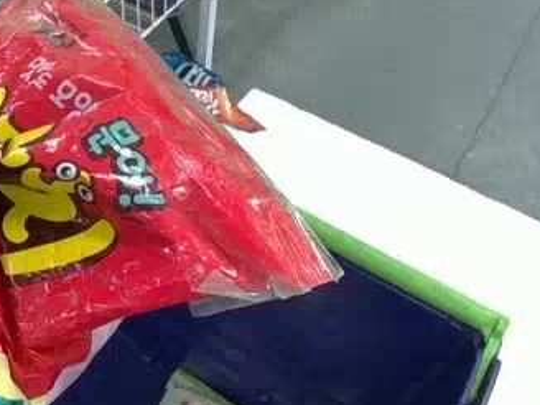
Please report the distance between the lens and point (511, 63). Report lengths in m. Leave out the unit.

1.626

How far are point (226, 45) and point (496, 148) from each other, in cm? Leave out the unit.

64.0

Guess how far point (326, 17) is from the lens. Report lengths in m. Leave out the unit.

1.620

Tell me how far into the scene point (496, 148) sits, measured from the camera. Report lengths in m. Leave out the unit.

1.458

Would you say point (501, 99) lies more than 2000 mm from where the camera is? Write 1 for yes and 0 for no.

0

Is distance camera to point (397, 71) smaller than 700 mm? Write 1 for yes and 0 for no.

0

